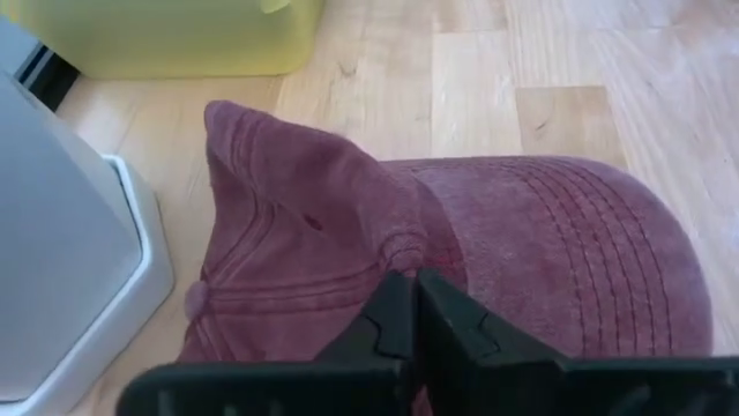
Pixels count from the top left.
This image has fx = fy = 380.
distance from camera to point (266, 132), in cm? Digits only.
14.8
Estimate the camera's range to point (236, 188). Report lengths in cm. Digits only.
15.7
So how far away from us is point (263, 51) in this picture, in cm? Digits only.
22.9
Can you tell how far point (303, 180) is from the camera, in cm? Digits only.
14.5
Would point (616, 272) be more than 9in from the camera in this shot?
no
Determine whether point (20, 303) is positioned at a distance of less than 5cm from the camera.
no
